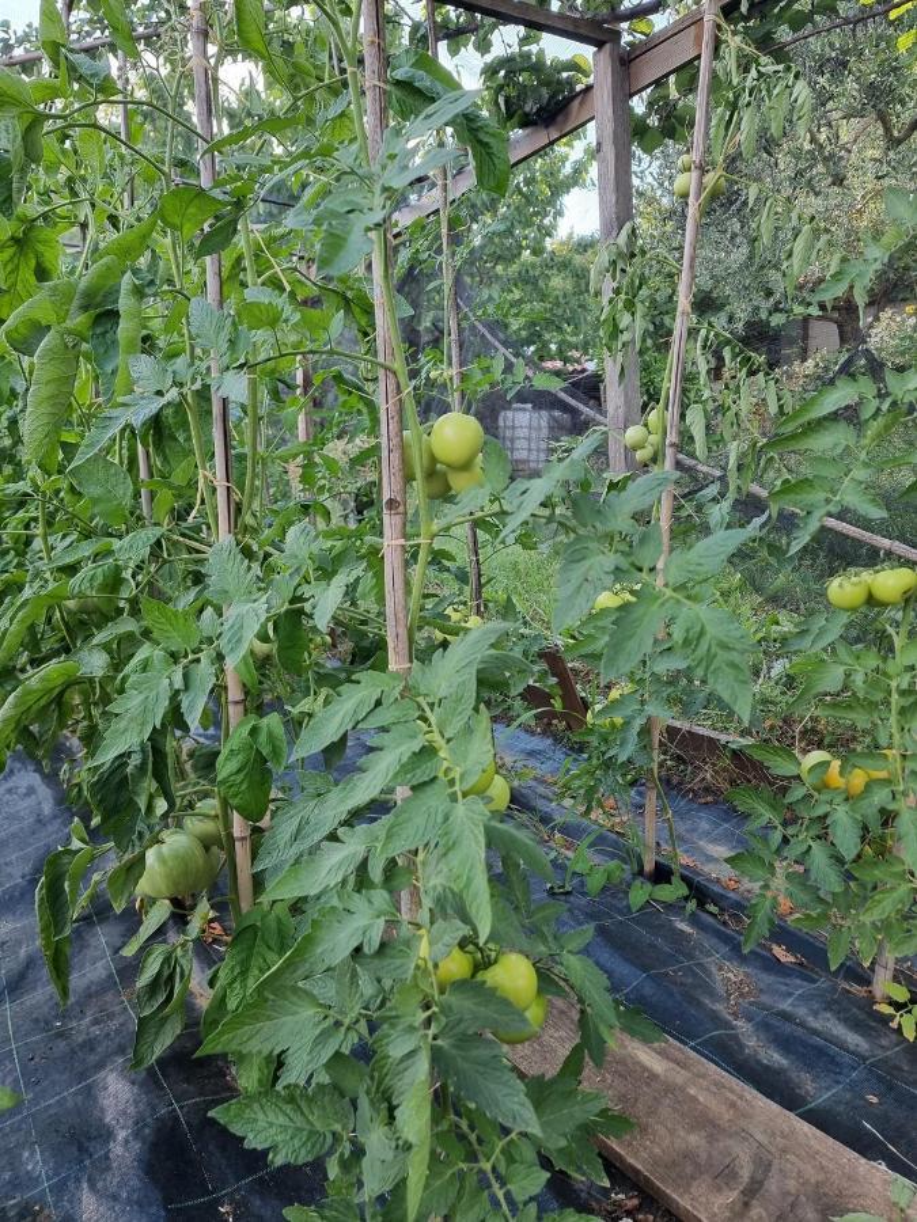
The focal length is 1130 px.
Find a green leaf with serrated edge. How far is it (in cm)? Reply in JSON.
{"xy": [49, 397], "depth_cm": 123.0}
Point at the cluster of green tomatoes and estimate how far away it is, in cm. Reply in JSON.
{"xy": [496, 978], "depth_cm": 100.3}
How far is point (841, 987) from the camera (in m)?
1.806
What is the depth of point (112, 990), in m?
1.827
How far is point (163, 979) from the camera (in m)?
1.441
